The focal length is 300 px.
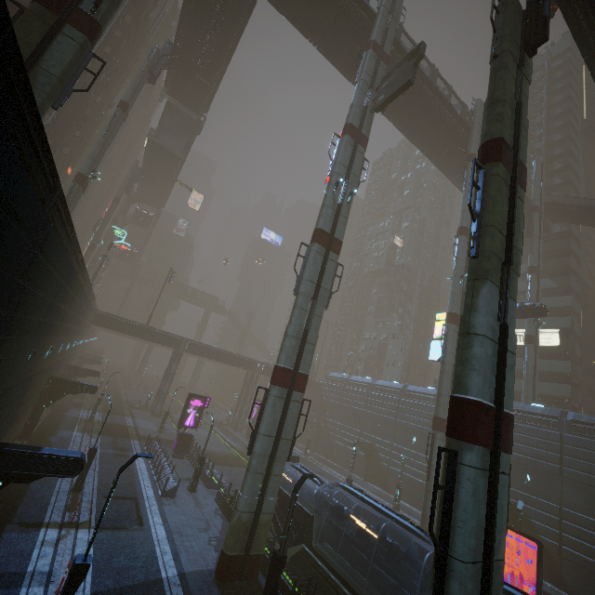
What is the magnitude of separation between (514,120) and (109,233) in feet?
215

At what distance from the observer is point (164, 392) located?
46875 mm

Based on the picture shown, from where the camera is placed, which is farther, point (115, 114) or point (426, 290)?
point (426, 290)

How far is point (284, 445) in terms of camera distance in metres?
16.2

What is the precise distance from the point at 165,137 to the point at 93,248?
20.9 m

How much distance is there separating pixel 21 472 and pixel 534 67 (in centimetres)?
8657

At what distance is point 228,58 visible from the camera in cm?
3391

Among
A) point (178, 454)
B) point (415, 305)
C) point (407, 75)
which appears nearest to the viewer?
point (407, 75)

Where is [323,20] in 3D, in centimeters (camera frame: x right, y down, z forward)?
(236, -2552, 2745)

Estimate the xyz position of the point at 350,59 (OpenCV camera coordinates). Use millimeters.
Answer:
(5363, -23922, 29844)

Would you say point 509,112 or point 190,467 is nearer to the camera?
point 509,112

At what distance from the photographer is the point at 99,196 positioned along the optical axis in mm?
68938

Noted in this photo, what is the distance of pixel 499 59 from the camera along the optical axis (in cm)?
1178

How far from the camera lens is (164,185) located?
56.3 m

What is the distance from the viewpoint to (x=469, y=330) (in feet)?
28.1

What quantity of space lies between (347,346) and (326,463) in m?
33.5

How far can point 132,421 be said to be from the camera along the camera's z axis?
37781 millimetres

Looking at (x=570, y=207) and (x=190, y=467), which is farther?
(x=570, y=207)

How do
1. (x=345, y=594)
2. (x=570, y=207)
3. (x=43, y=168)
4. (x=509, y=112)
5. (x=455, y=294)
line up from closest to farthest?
1. (x=43, y=168)
2. (x=509, y=112)
3. (x=345, y=594)
4. (x=455, y=294)
5. (x=570, y=207)

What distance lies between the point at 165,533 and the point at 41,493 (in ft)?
24.5

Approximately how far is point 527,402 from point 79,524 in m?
40.0

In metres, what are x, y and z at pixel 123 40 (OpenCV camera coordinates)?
(-22.32, -32.92, 38.09)

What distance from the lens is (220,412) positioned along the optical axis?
67125mm
